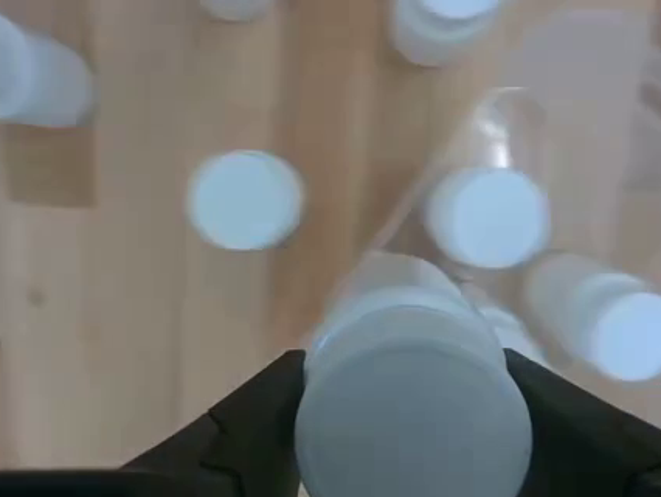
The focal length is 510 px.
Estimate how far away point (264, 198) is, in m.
0.183
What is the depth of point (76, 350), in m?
0.270
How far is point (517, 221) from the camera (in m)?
0.179
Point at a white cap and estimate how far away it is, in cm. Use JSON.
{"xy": [244, 196], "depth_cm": 18.3}
